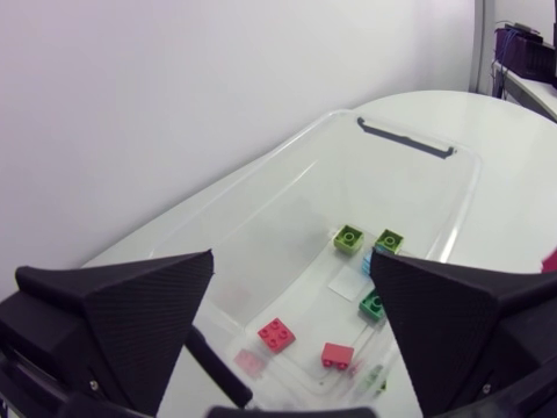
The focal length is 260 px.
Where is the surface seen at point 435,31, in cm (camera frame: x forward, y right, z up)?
(69.4, 59.2, 66.1)

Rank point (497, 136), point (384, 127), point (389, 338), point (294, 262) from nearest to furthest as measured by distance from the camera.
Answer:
point (389, 338) → point (384, 127) → point (294, 262) → point (497, 136)

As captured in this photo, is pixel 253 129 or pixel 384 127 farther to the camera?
pixel 253 129

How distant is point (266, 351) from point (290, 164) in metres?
0.225

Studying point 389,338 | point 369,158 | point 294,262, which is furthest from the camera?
point 294,262

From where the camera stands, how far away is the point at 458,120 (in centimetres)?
54.0

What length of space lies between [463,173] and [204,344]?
25.5 cm

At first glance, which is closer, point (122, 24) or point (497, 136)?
point (122, 24)

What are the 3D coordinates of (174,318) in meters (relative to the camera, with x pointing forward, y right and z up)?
(0.076, -0.034, -0.036)

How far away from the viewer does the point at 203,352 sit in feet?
0.433

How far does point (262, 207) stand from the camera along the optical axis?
0.881ft

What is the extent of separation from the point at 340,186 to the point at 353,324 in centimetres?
18.3

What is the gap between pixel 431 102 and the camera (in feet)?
2.037

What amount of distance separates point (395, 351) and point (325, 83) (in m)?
0.598

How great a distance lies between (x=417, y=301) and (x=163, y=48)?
45.9 cm

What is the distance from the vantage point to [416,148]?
257 mm

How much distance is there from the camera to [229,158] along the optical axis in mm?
543

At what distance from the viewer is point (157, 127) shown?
0.417 metres

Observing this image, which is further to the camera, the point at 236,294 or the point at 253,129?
the point at 253,129

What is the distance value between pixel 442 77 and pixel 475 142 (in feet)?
2.075

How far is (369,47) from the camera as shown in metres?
0.582

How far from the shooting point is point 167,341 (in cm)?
7.1

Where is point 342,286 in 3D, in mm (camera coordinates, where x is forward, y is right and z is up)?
(331, 84, -103)
